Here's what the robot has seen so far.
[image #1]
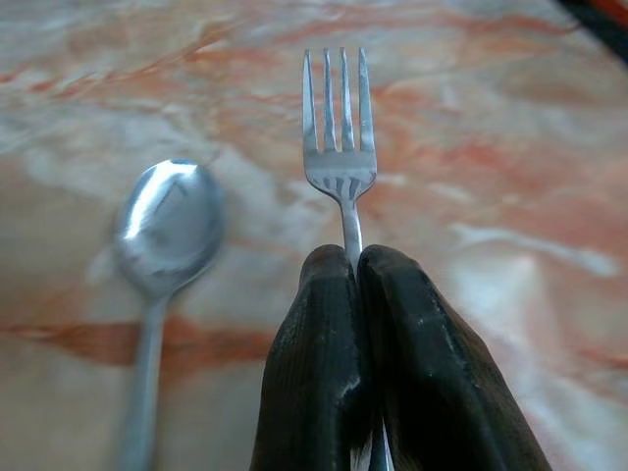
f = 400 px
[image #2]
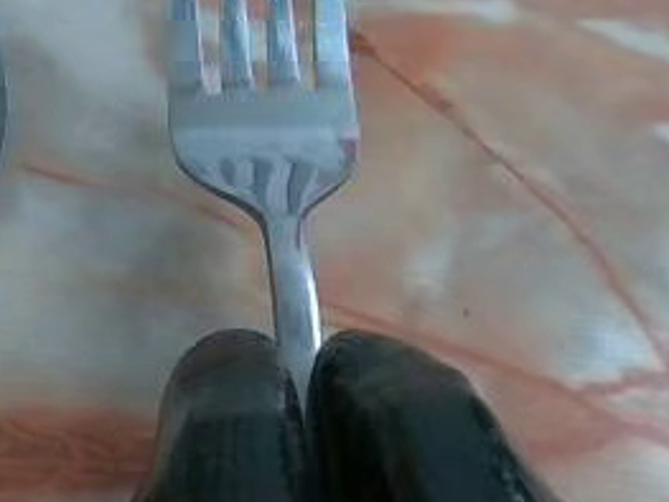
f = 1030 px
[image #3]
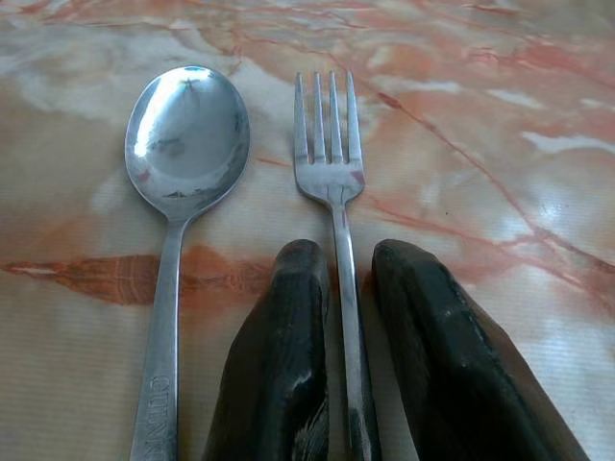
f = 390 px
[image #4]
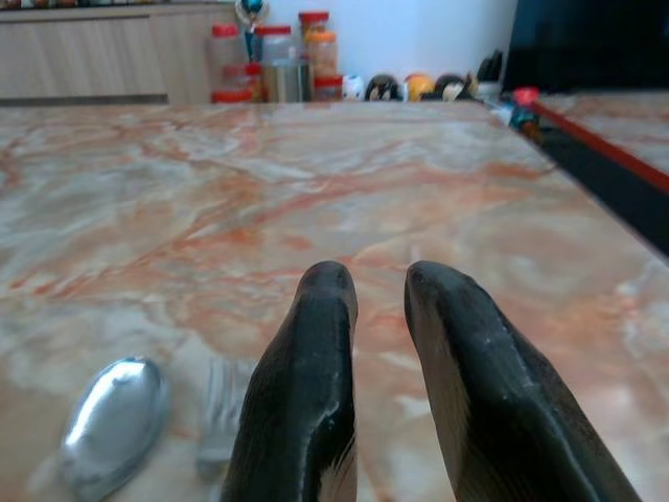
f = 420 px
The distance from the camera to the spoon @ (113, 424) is 15.7 cm.
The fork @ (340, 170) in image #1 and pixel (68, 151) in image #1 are 12.9 cm apart.
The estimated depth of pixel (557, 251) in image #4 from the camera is 28.1 cm.
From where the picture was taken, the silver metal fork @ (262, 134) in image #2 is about 13.7 cm away.
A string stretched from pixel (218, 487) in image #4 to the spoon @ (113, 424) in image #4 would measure 4.7 cm.
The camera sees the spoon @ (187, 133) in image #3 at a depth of 11.1 cm.
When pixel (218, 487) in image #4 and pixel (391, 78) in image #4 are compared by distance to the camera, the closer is pixel (218, 487) in image #4.
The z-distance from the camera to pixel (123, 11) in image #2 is 15.6 cm.
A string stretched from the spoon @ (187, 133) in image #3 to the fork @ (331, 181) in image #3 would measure 4.4 cm.
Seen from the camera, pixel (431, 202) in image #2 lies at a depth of 13.9 cm.
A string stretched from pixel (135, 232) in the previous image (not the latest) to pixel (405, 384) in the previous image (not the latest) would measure 7.9 cm.
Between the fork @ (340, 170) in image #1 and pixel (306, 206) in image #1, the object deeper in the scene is pixel (306, 206) in image #1.
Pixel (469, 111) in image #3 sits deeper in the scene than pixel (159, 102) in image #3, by 3.0 cm.
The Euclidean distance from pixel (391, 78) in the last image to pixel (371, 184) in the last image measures 90.4 cm.
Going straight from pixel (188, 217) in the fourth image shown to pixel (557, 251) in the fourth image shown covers 27.8 cm.
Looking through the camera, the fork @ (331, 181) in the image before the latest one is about 11.7 cm away.
